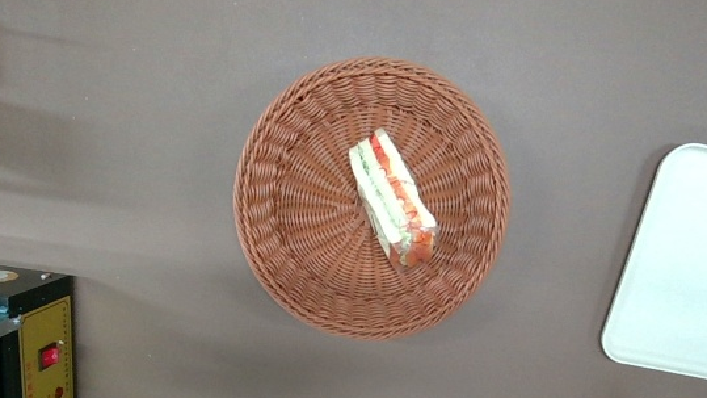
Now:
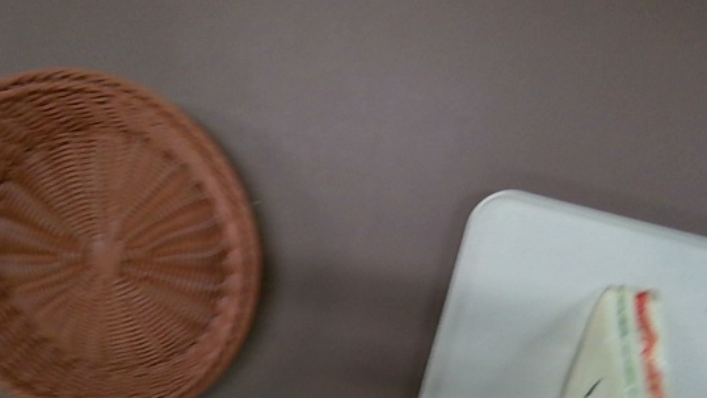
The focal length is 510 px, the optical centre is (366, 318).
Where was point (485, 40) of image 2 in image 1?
[682, 22]
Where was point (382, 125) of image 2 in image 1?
[594, 94]
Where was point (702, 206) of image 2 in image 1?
out of view
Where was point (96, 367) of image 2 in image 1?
[354, 296]
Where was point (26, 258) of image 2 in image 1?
[304, 209]
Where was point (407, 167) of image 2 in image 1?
[611, 127]
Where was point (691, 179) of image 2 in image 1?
out of view
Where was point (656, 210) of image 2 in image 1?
out of view
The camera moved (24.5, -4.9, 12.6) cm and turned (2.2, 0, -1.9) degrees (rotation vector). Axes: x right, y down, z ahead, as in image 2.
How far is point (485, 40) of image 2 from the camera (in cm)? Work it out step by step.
In image 1: (682, 22)
Lens distortion: small
Corrected for the turn = (682, 22) rotated by (-2.2, 0, 1.9) degrees = (685, 58)
Shift in x = 685 - 485 = 200 px
Pixels from centre = 685 - 366 = 319 px
Depth = (focal length * move right - pixels from centre * move ahead) / shift = (510 * 24.5 - 319 * 12.6) / 200 = (12495 - 4019.4) / 200 = 8475.6 / 200 = 42.4 cm
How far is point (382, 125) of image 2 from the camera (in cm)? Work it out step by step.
In image 1: (594, 94)
Lens distortion: small
Corrected for the turn = (594, 94) rotated by (-2.2, 0, 1.9) degrees = (597, 124)
Shift in x = 597 - 382 = 215 px
Pixels from centre = 597 - 366 = 231 px
Depth = (focal length * move right - pixels from centre * move ahead) / shift = (510 * 24.5 - 231 * 12.6) / 215 = (12495 - 2910.6) / 215 = 9584.4 / 215 = 44.6 cm
